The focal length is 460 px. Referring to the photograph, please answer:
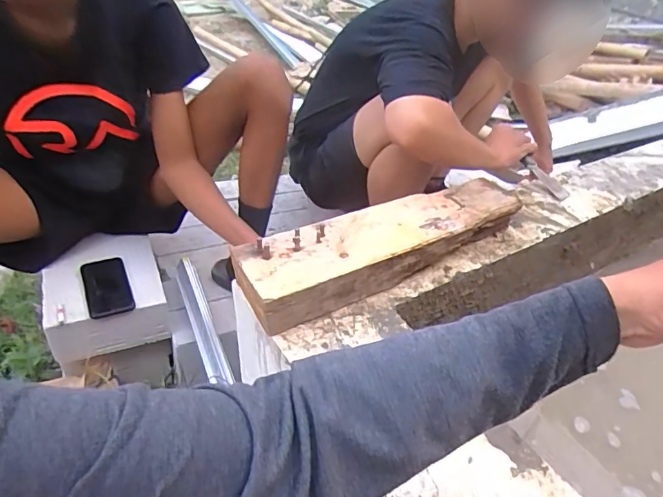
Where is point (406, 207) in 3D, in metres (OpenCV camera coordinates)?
(0.123, -0.067, 0.752)

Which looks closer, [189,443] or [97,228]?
[189,443]

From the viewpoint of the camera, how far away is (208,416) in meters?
0.27

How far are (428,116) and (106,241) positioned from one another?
0.77 metres

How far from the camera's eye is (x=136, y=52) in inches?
39.85

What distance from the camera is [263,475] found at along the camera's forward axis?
26.1cm

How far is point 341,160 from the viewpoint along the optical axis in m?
1.16

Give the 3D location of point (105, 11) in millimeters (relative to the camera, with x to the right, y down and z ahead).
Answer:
(-419, -443, 904)

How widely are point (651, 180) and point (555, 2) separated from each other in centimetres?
47.7

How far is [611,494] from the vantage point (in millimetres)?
661

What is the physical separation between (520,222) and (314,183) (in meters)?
0.59

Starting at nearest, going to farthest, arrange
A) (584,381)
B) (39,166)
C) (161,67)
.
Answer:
(584,381) < (39,166) < (161,67)

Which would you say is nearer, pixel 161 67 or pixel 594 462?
pixel 594 462

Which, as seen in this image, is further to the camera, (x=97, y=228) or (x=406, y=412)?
(x=97, y=228)

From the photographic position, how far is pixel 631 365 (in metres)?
0.86

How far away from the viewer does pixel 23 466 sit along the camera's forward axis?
0.21 metres

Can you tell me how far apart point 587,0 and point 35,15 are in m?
1.09

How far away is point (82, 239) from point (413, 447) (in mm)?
982

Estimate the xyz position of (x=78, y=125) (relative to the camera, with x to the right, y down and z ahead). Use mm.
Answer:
(-479, -234, 928)

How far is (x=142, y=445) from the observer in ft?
0.79

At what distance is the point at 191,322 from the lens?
42.78 inches

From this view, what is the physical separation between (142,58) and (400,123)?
0.61 meters

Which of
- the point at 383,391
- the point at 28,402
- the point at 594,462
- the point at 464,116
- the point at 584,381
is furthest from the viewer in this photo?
the point at 464,116
